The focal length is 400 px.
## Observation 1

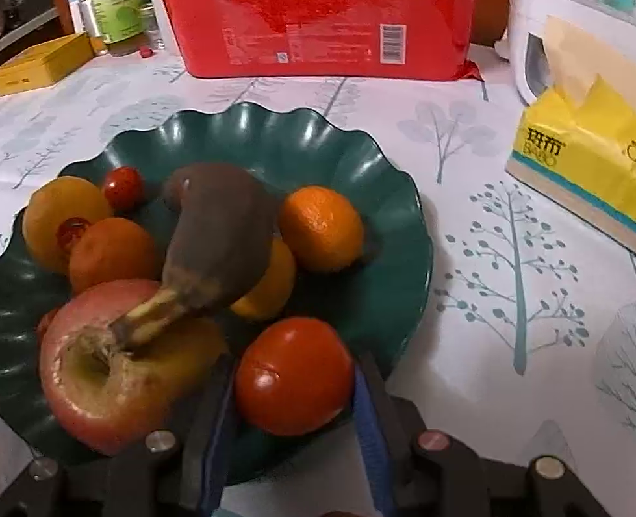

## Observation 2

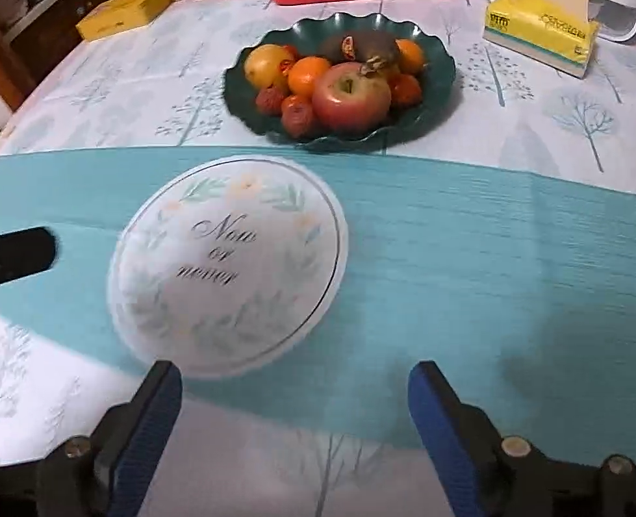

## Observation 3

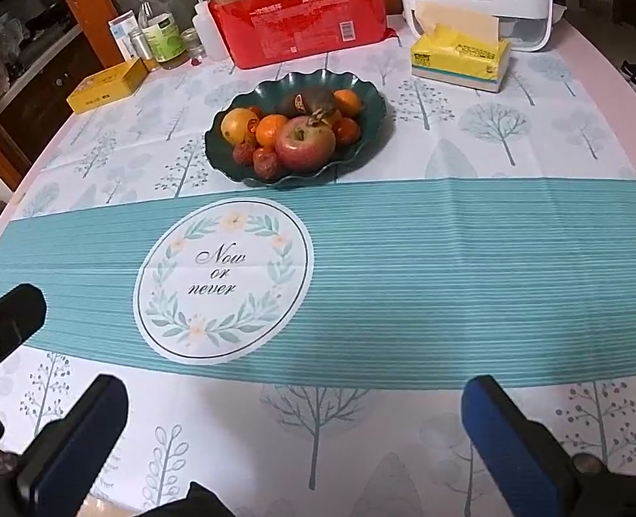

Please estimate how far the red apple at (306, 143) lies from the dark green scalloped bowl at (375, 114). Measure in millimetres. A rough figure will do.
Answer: 124 millimetres
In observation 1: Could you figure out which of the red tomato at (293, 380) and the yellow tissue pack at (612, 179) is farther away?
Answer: The yellow tissue pack
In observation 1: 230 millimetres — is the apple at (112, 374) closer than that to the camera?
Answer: Yes
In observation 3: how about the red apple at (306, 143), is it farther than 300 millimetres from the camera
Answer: Yes
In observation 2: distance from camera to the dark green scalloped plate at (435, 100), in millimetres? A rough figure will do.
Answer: 331 millimetres
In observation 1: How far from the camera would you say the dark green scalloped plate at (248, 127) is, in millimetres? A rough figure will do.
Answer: 253 millimetres
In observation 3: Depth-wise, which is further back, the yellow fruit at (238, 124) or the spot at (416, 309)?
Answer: The yellow fruit at (238, 124)
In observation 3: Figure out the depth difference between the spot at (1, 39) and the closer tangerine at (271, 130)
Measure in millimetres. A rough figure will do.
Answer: 666 millimetres
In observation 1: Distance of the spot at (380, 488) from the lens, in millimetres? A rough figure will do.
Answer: 74 millimetres
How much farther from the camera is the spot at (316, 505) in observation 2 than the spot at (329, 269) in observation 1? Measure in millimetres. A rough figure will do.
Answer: 30 millimetres
